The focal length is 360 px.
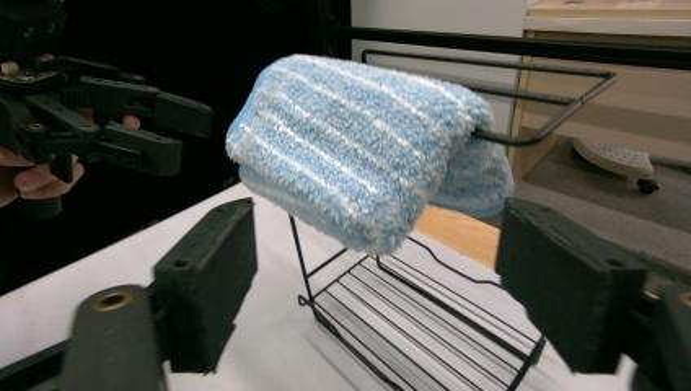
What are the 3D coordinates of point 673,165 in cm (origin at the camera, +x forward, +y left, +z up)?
(159.2, -148.9, 13.5)

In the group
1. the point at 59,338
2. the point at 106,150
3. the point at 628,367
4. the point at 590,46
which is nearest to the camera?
the point at 106,150

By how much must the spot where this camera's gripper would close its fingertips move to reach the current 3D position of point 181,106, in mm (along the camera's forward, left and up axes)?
(149, 130, 72)

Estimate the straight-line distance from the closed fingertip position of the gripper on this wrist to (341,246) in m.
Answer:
0.38

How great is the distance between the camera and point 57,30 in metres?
0.24

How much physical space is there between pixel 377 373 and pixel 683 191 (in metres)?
1.75

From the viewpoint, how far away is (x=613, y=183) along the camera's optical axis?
1.54m

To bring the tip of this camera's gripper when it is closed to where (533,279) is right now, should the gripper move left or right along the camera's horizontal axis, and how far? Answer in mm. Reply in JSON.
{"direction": "right", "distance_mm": 37}

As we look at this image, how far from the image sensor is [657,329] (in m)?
0.06

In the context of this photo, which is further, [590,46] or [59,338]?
[590,46]

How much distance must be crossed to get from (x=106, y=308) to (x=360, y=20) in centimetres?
179.0

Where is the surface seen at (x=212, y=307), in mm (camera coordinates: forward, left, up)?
(73, 27, -23)

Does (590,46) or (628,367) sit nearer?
(628,367)

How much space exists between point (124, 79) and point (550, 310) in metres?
0.30

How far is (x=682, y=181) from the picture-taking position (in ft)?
4.88

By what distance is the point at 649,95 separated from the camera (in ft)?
3.52

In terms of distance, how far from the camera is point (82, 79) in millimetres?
245

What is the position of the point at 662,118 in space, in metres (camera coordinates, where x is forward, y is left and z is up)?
(1.074, -0.970, 0.235)

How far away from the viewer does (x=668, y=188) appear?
4.805 feet

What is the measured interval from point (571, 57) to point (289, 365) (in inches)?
37.81

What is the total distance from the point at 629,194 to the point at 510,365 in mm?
1541

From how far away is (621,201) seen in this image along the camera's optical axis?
1437 mm

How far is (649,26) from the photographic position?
0.96 meters

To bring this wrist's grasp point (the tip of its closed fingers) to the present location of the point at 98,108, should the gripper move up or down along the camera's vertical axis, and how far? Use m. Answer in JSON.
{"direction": "up", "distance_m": 0.068}

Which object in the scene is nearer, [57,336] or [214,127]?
[57,336]

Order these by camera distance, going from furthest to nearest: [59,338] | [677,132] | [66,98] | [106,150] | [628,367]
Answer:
[677,132]
[59,338]
[628,367]
[66,98]
[106,150]

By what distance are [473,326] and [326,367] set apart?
15.6 cm
